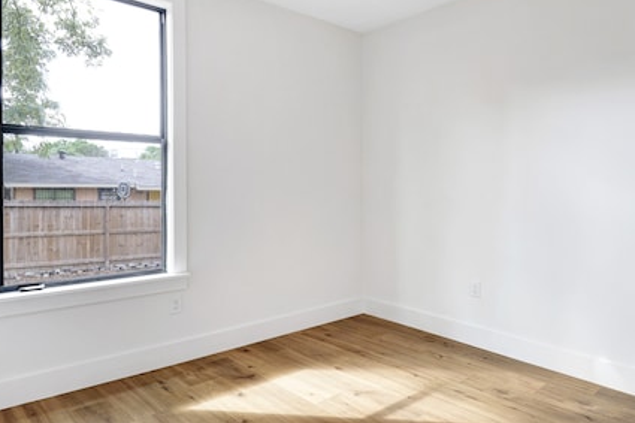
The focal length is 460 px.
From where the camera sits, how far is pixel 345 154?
4.29 meters

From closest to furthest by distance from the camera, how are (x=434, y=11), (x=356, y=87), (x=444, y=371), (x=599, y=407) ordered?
1. (x=599, y=407)
2. (x=444, y=371)
3. (x=434, y=11)
4. (x=356, y=87)

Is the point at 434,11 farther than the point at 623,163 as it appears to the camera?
Yes

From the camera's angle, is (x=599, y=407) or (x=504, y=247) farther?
(x=504, y=247)

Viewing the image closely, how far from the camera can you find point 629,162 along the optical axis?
2.55 meters

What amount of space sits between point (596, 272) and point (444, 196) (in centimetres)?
127

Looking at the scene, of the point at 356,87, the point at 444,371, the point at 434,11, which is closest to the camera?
the point at 444,371

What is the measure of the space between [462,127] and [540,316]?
1.49 metres

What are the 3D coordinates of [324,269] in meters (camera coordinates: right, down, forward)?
(0.08, 0.52, 4.19)

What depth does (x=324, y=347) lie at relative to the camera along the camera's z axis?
141 inches

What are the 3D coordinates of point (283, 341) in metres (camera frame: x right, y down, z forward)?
(-0.26, 1.02, 3.75)

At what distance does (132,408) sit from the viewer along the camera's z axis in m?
2.72

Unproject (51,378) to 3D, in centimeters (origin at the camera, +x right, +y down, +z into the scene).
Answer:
(-151, 95, 286)

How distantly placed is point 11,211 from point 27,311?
57cm

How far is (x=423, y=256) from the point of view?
3.86m

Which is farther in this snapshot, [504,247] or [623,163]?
[504,247]

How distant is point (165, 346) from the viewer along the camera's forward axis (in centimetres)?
329

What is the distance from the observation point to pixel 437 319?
3753mm

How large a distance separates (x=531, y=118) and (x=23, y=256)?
3.30m

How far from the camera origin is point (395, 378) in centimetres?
298

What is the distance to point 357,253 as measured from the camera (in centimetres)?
443

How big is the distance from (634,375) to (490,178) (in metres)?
1.52

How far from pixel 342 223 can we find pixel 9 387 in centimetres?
261
